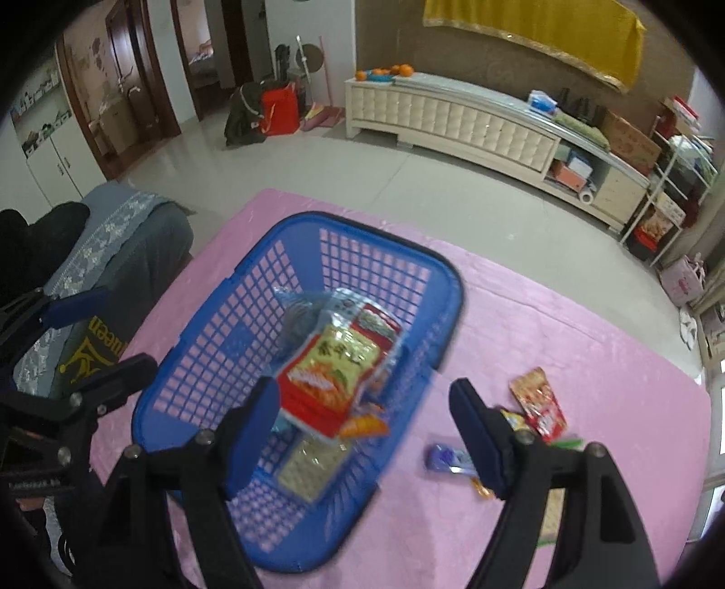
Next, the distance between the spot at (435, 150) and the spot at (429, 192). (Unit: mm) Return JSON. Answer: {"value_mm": 411}
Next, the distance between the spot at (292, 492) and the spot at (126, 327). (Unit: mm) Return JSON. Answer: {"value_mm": 577}
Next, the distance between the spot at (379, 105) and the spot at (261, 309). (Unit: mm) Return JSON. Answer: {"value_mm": 1387}
